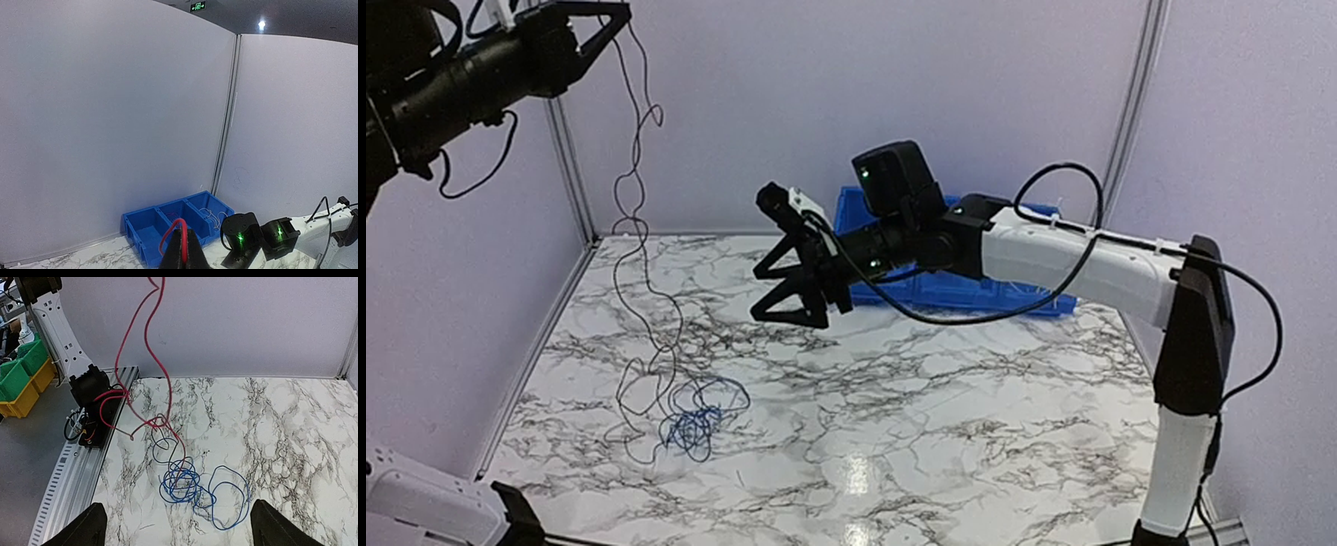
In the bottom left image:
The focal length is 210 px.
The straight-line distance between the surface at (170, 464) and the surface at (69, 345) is 31.9 centimeters.
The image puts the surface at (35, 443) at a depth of 48.2 centimeters.
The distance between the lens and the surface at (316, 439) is 39.9 centimeters.
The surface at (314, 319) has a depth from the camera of 47.4 centimeters.
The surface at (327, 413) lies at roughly 44.4 centimeters from the camera.
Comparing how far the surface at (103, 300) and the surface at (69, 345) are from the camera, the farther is the surface at (103, 300).
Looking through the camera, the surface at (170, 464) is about 40.7 centimeters away.
